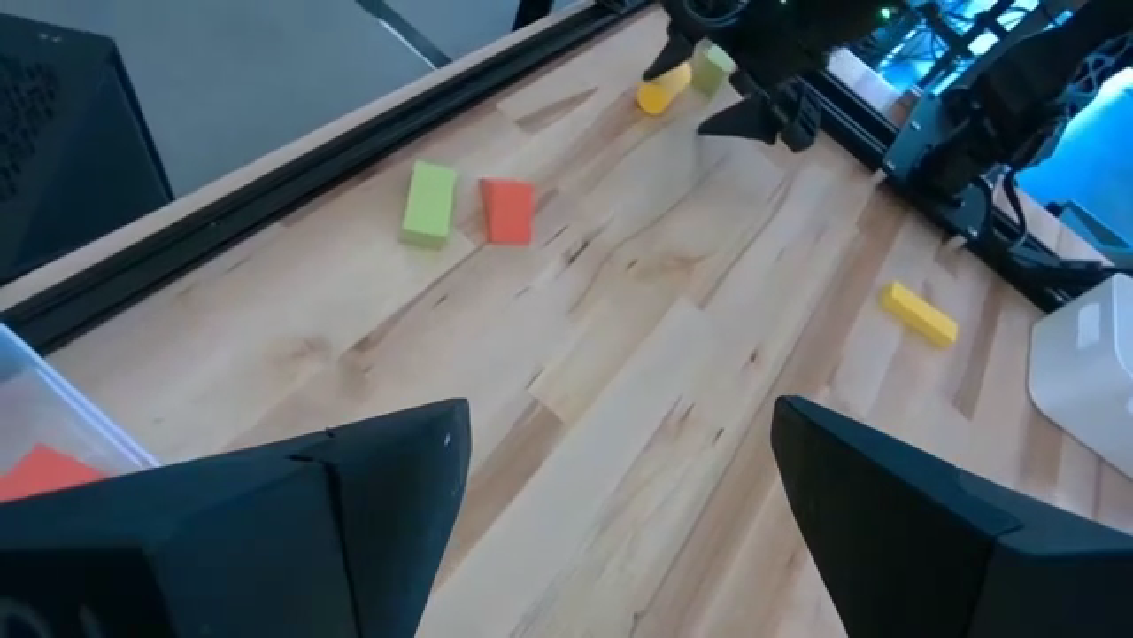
**Not the length, the width: how wide is the red block at [508, 195]?**
3.5 cm

**Could a parallel gripper set to 1 cm close around the green block at [427, 224]? (Y/N)**
N

